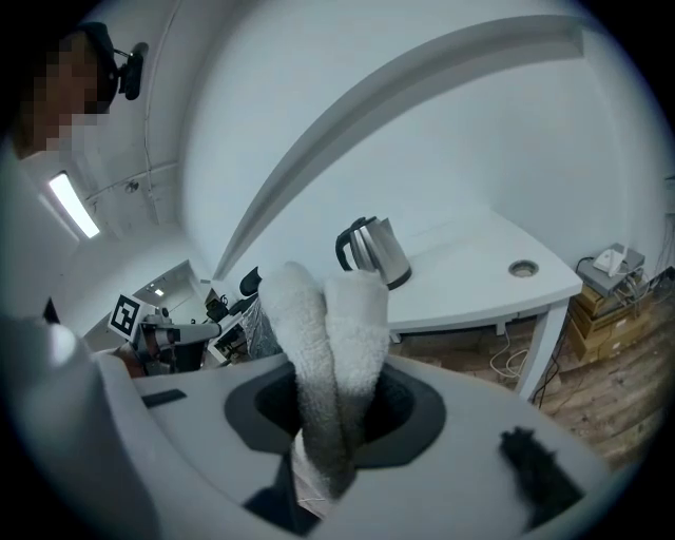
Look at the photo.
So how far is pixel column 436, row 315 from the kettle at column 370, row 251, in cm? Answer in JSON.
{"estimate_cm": 23.1}

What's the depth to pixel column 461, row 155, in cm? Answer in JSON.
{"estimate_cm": 46.8}

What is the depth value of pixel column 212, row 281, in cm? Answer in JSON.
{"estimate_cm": 281.1}

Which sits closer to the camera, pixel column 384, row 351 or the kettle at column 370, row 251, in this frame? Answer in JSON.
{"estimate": "pixel column 384, row 351"}

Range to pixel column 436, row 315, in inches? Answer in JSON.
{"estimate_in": 11.1}

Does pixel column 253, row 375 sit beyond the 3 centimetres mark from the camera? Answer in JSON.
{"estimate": true}

